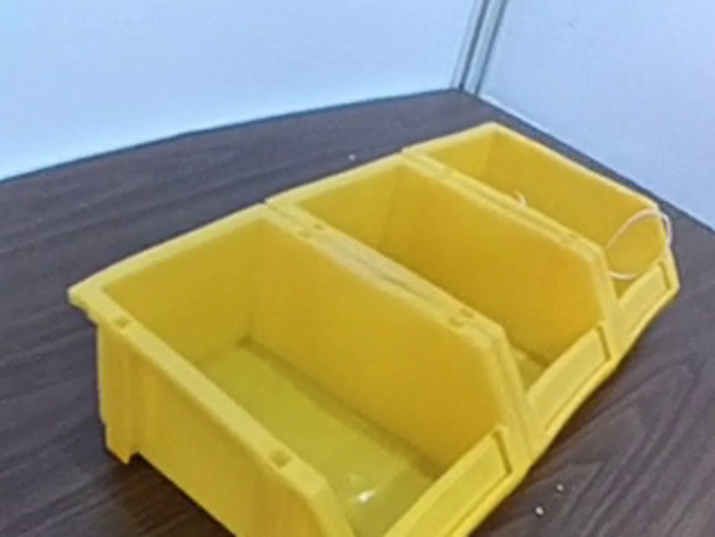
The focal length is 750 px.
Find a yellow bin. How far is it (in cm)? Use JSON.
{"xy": [331, 410], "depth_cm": 37.5}
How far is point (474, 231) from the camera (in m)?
0.438
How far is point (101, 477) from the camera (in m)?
0.308
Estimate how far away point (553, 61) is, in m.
0.811
